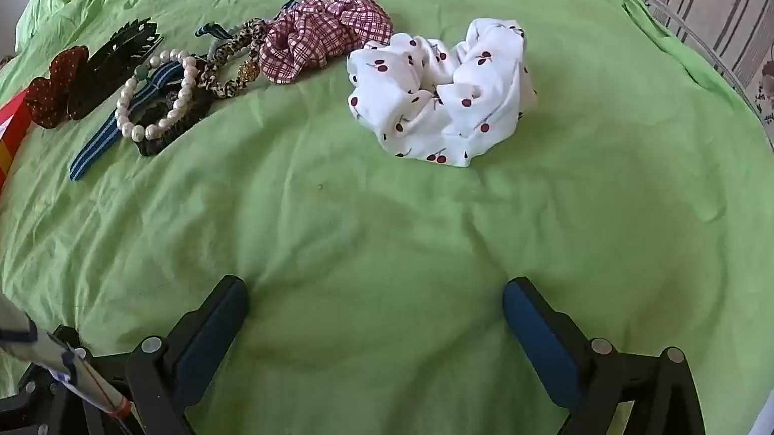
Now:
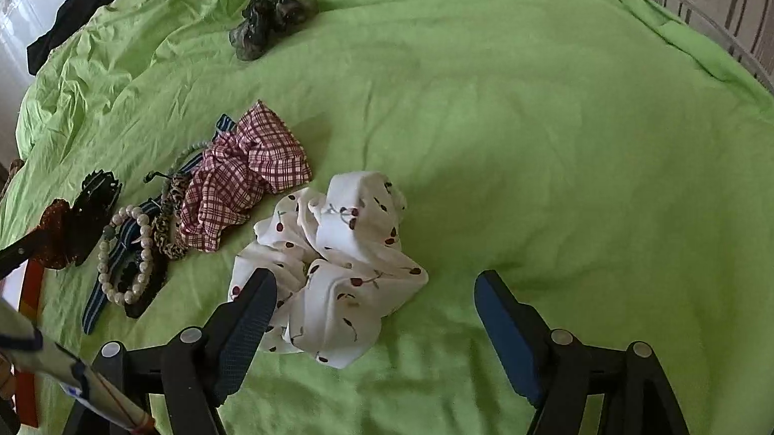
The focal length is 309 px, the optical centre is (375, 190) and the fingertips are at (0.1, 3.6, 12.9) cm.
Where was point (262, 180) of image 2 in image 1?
[354, 33]
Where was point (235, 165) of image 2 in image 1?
[328, 17]
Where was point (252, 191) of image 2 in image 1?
[342, 39]
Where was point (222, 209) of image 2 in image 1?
[313, 44]
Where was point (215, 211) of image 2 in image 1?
[307, 43]
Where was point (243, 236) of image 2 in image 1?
[323, 75]
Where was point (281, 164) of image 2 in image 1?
[374, 25]
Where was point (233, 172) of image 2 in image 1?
[326, 21]
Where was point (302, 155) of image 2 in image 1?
[391, 26]
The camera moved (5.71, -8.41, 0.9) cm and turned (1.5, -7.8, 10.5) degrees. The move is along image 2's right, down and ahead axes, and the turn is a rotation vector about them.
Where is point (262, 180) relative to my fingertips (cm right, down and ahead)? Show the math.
Same point in image 1: (354, 33)
Lens distortion: too large to triangulate
Depth by eye ≈ 16.9 cm
Right of the camera ≈ -6.4 cm
Down from the camera ≈ -0.6 cm
From the fingertips = (right, down, depth) - fingertips = (-6.4, -0.6, 16.9) - (0.1, 3.6, 12.9) = (-6.5, -4.2, 4.0) cm
Between the fingers? no
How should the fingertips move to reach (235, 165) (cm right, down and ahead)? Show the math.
Same point in image 1: (328, 17)
Lens distortion: too large to triangulate
Depth by eye ≈ 16.6 cm
Right of the camera ≈ -8.1 cm
Down from the camera ≈ -1.5 cm
From the fingertips = (right, down, depth) - fingertips = (-8.1, -1.5, 16.6) - (0.1, 3.6, 12.9) = (-8.2, -5.1, 3.7) cm
Between the fingers? no
